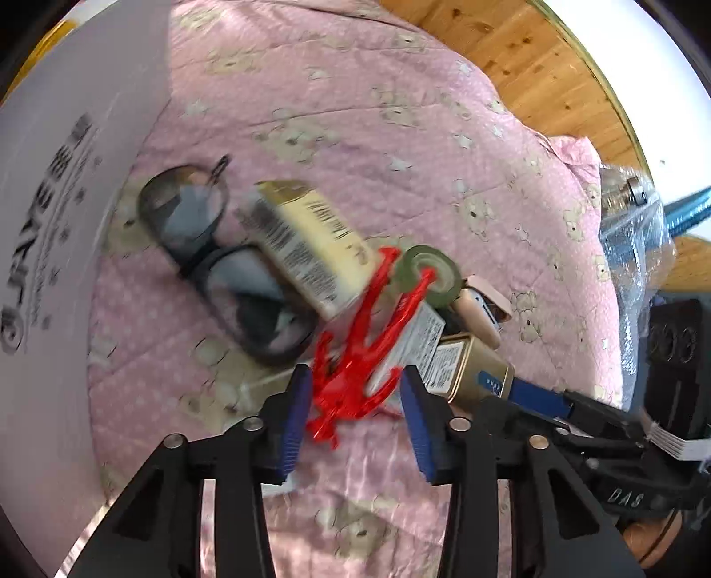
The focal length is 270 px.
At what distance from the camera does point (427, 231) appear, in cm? 21 cm, roughly.
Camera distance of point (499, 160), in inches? That's 11 in.
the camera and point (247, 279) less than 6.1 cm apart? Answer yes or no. No
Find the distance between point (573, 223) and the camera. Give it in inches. About 14 in.
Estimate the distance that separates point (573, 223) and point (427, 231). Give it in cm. Approximately 38 cm.
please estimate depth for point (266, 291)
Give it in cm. Maybe 14 cm.
